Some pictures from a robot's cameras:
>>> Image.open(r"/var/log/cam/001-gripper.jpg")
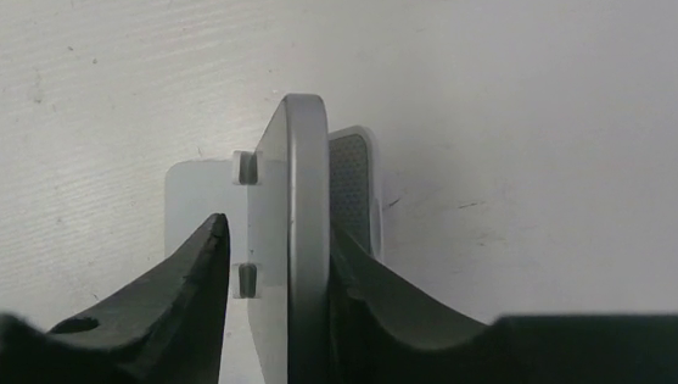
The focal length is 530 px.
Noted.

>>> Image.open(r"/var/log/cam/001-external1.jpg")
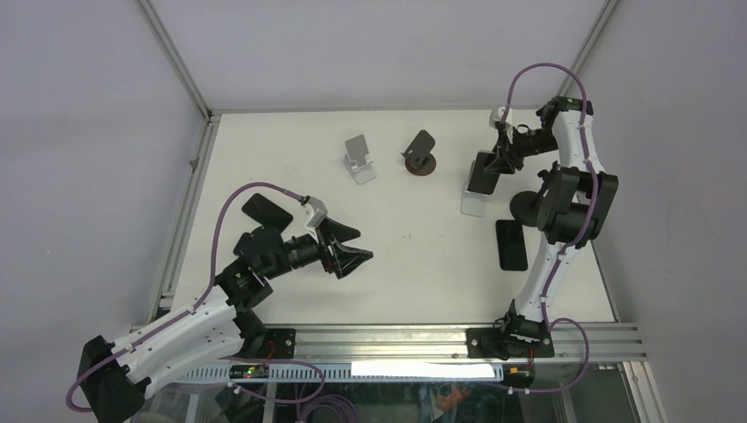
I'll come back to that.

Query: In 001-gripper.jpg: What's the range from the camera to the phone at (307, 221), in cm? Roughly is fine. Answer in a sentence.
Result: The picture puts the phone at (307, 221) at a depth of 10 cm.
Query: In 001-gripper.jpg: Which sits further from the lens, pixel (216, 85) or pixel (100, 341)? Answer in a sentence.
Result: As for pixel (100, 341) and pixel (216, 85), the farther away is pixel (216, 85).
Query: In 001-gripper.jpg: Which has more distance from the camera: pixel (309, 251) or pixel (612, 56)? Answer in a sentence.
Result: Of pixel (612, 56) and pixel (309, 251), the more remote from the camera is pixel (612, 56).
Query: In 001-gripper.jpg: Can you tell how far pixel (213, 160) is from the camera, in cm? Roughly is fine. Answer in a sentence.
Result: The distance from the camera to pixel (213, 160) is 28 cm.
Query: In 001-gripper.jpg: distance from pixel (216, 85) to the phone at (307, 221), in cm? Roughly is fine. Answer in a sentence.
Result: The estimated distance from the phone at (307, 221) to pixel (216, 85) is 21 cm.
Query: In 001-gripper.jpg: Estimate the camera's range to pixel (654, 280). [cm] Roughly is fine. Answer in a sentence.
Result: The picture puts pixel (654, 280) at a depth of 29 cm.
